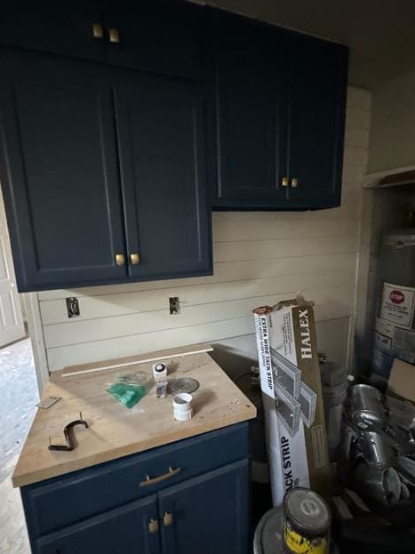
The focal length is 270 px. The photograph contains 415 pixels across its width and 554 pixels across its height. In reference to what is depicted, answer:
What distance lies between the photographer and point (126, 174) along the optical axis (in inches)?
45.0

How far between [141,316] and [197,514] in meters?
0.95

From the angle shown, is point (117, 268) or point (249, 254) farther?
point (249, 254)

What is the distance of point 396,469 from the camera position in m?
1.40

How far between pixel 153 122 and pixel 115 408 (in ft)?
3.99

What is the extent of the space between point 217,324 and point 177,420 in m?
0.80

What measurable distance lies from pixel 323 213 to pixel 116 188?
1.46 metres

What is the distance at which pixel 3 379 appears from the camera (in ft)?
10.1

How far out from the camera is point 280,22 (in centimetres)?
135

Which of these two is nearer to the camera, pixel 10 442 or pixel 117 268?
pixel 117 268

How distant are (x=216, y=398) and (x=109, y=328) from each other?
72 centimetres

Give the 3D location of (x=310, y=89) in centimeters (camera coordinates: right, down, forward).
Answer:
(53, -97, 142)

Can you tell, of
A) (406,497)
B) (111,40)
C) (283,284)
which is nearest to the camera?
(111,40)

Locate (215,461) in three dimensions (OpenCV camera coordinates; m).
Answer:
(0.03, 0.72, 1.03)

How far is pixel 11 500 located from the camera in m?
1.68

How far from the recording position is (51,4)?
1.00 meters

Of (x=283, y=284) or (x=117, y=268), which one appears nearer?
(x=117, y=268)

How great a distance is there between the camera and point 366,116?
2014 mm

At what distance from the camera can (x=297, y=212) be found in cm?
188

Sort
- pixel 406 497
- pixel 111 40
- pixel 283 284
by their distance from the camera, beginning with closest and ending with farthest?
pixel 111 40 < pixel 406 497 < pixel 283 284

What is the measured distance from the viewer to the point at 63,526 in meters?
0.85

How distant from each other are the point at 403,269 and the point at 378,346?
61cm

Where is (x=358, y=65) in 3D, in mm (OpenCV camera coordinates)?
(923, -1291, 1684)
